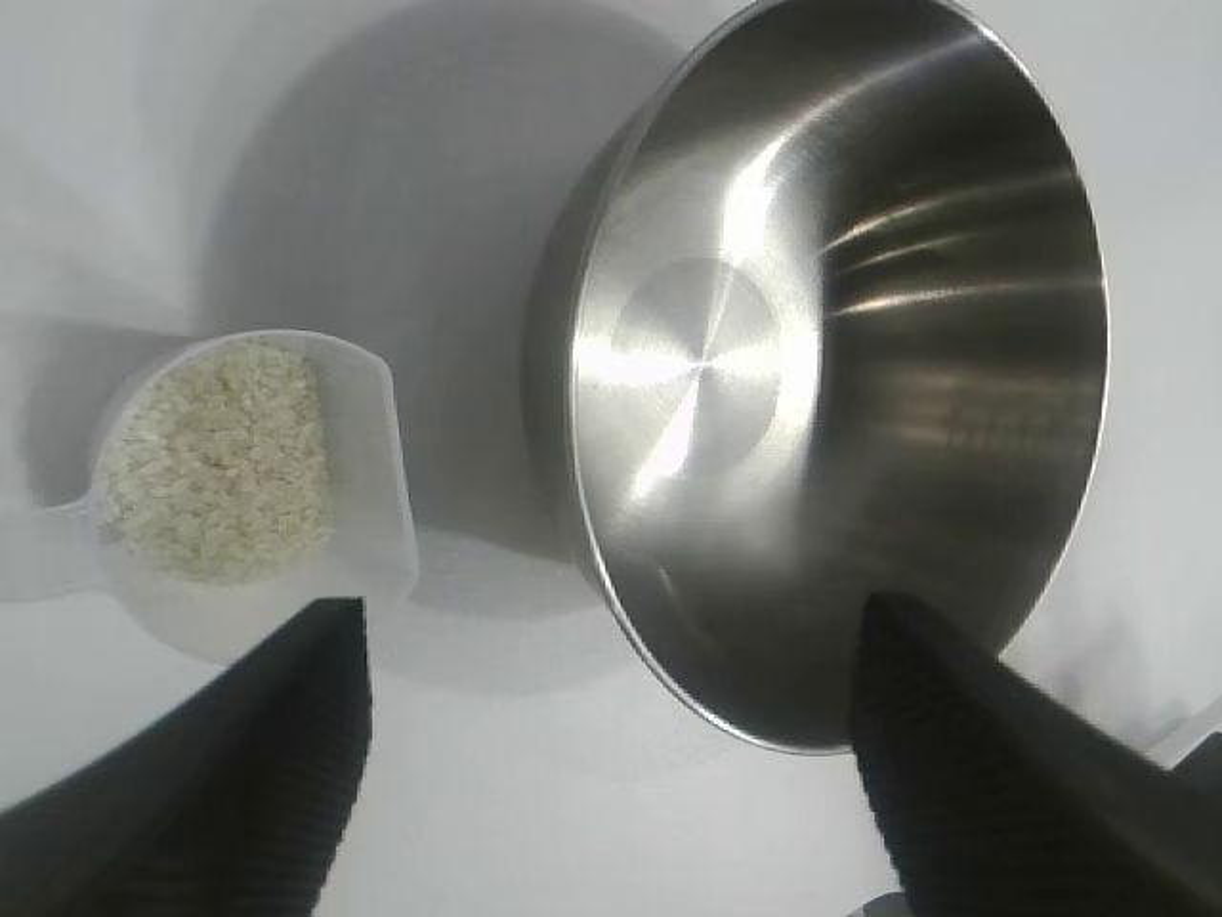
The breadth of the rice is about 5 cm.
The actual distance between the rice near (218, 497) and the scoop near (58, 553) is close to 5 cm.
